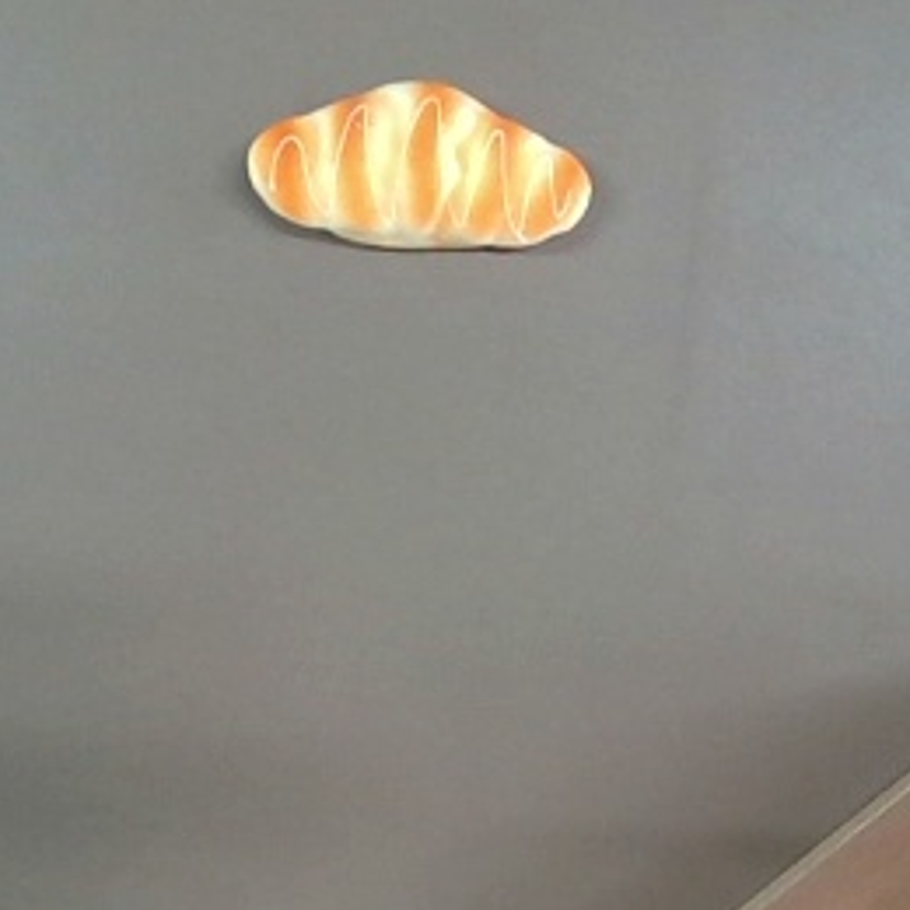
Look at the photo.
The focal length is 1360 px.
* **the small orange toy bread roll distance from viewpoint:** 52.6 cm
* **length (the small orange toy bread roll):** 13.2 cm
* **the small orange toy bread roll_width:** 6.4 cm
